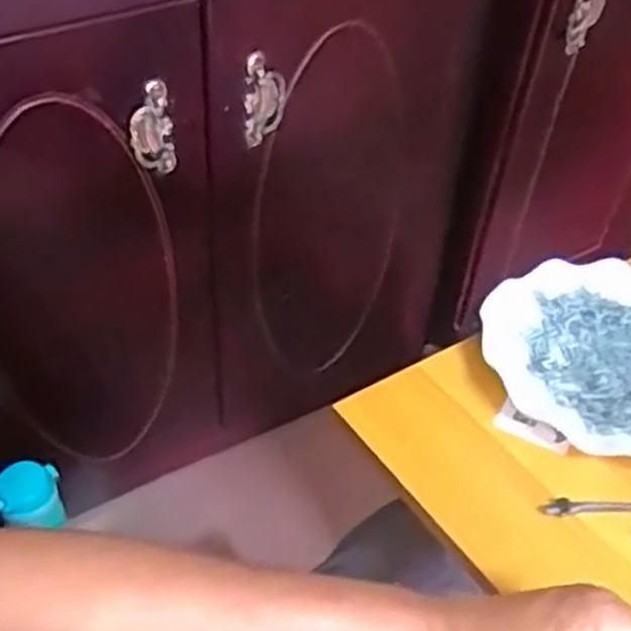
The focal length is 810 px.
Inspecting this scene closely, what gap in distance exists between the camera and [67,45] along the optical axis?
0.631m

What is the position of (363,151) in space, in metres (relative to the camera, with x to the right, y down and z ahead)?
(0.056, -0.189, 0.971)

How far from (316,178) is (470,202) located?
196 mm

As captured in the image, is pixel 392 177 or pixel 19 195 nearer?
pixel 19 195

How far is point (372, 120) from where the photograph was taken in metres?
0.943

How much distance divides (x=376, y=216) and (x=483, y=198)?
0.132 m

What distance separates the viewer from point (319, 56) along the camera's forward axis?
783 mm

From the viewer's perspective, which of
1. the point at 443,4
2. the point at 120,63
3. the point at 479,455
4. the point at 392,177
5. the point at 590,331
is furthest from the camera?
the point at 392,177

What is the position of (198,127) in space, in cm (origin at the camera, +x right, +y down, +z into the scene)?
(-10.8, -17.0, 75.5)

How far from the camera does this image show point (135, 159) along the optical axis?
0.726 m

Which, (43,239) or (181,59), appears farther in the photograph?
(43,239)

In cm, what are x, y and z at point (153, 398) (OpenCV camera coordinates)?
(-18.7, 9.6, 93.1)

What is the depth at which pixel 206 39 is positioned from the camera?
0.695 metres

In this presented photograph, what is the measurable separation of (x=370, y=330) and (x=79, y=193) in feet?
1.566

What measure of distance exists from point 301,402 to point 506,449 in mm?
617

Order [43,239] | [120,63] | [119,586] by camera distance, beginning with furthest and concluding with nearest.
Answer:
1. [43,239]
2. [120,63]
3. [119,586]

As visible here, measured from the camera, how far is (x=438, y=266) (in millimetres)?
1066

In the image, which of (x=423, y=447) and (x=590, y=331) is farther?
(x=590, y=331)

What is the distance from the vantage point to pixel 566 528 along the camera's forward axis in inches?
19.33

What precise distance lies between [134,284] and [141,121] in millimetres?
181

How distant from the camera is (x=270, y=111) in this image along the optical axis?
77.8 cm

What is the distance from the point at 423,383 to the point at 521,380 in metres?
0.066

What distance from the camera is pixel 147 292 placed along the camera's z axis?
83.4 centimetres
